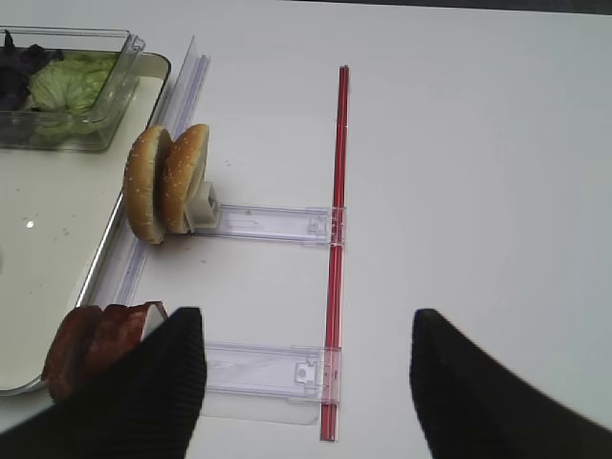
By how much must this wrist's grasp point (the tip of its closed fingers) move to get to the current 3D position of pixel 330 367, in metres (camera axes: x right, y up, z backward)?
(0.015, -0.073, -0.207)

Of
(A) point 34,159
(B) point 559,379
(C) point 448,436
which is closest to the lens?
(C) point 448,436

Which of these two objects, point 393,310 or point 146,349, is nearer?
point 146,349

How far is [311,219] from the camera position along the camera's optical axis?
398 mm

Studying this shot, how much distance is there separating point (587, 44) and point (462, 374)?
0.594 m

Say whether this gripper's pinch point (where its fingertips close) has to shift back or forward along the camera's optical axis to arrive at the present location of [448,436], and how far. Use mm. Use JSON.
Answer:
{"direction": "back", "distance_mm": 27}

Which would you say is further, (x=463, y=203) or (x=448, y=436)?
(x=463, y=203)

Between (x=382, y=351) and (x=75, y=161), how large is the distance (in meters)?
0.323

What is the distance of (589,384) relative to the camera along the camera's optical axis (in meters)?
0.319

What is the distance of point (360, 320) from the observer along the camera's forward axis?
0.346 m

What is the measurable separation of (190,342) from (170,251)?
285mm

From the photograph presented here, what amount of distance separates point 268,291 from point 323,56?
29.6cm

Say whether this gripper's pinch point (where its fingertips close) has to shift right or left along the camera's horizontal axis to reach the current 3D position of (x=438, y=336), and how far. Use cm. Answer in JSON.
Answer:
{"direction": "right", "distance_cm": 2.8}

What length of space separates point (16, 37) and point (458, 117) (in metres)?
0.463

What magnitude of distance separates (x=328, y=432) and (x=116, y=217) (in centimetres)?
23.1

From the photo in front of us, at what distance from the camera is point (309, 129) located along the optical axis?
0.463 meters

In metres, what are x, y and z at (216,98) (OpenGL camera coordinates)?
(-0.096, 0.121, -0.489)

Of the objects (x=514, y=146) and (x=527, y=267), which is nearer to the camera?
(x=527, y=267)

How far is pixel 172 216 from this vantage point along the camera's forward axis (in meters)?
0.341

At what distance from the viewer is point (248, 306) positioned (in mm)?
353

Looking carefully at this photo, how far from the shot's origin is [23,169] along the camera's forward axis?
1.404 feet

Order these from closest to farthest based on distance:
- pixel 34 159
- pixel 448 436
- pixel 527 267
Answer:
pixel 448 436 → pixel 527 267 → pixel 34 159

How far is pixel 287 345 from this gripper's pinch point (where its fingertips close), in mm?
225

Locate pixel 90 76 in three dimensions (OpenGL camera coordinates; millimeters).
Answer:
(-213, 135, -460)

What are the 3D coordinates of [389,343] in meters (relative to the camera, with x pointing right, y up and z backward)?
(0.058, -0.092, -0.335)

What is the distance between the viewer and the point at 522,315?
349 mm

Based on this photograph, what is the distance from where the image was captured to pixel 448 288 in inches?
14.24
